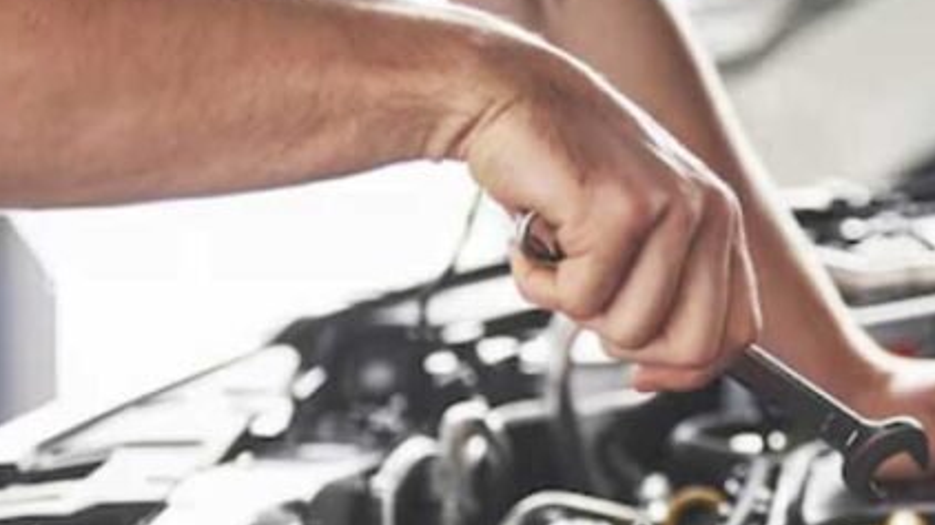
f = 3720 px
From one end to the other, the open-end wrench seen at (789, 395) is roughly 0.7 feet.
